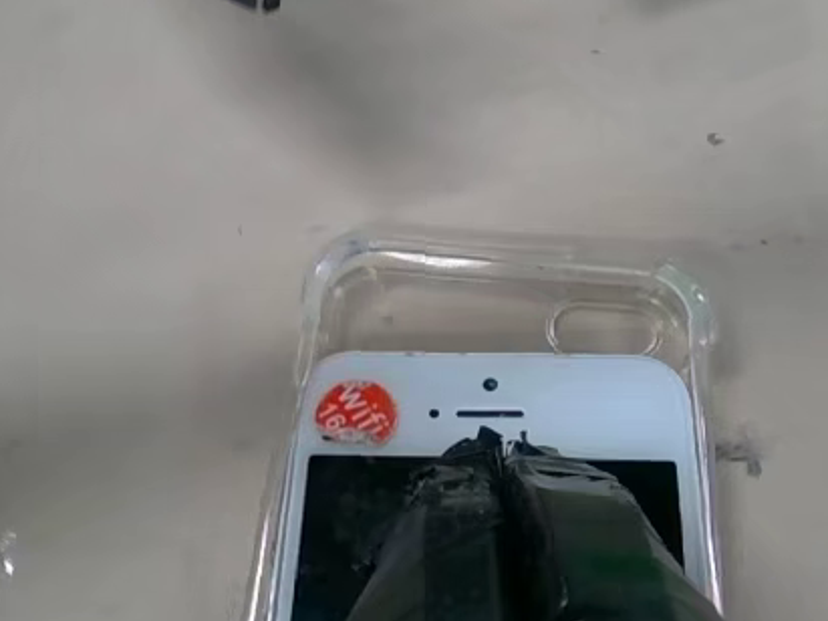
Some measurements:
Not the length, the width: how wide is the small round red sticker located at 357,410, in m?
0.012 m
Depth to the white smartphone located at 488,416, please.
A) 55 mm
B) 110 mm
B
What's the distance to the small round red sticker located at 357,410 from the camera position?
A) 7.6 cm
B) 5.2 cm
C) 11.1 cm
C
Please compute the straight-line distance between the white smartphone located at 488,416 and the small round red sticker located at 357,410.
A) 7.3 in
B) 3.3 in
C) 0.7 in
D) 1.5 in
C
